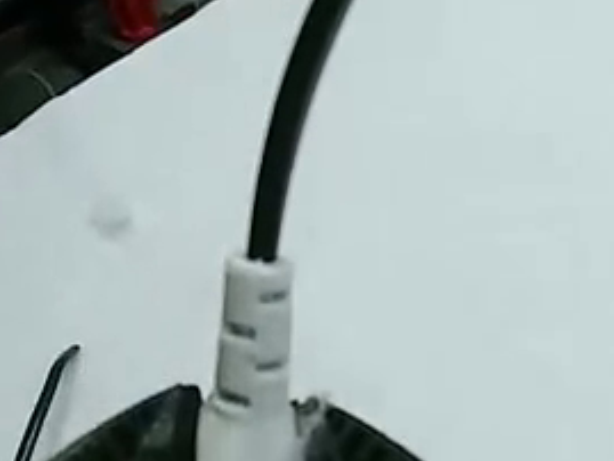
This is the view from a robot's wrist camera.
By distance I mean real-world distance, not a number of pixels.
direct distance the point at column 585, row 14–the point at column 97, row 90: 22 cm
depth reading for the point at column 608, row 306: 32 cm
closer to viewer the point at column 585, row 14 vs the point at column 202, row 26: The point at column 585, row 14
